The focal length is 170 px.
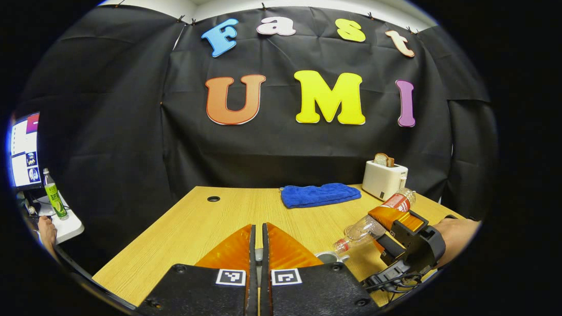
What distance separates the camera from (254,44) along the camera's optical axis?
697 mm

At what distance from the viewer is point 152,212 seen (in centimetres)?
60.1

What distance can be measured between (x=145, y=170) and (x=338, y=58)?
3.825ft

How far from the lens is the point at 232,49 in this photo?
0.702 m

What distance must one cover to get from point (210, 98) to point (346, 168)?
2.499ft

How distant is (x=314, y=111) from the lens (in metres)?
0.706

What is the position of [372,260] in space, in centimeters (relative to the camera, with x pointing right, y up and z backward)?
(22.1, -26.2, -26.2)

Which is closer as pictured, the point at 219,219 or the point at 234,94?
the point at 219,219

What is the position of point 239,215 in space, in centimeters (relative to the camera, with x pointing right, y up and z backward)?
(-13.2, -21.4, -49.4)

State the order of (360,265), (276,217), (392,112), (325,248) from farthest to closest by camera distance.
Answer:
(392,112)
(276,217)
(325,248)
(360,265)

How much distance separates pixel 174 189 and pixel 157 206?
147mm

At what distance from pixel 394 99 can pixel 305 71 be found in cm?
49.7

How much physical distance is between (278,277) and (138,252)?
40.2 cm

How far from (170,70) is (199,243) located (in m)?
0.981

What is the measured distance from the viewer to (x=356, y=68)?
2.226 feet

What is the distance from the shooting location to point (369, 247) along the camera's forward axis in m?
0.314

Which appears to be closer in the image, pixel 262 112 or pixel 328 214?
pixel 328 214

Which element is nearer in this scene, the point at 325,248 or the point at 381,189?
the point at 325,248

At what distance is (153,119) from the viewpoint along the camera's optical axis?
2.055 ft

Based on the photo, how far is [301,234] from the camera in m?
0.409

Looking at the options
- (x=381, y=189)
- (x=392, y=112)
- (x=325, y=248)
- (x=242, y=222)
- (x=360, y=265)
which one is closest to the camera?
(x=360, y=265)

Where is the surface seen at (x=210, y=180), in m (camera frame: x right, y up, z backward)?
(-0.353, -0.127, -0.761)

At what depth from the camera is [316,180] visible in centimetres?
74.8
